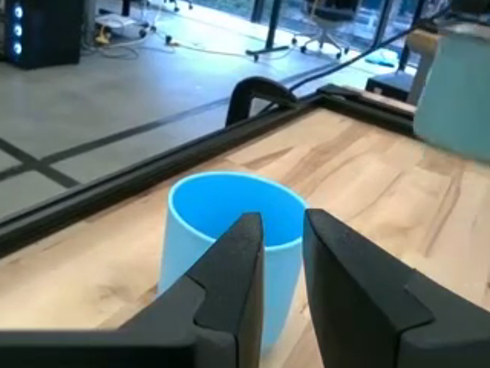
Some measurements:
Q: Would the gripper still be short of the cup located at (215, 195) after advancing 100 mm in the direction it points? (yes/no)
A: Yes
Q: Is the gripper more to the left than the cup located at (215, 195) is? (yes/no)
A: No
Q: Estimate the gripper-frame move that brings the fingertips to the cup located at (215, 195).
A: Left: 24 mm, down: 86 mm, forward: 199 mm
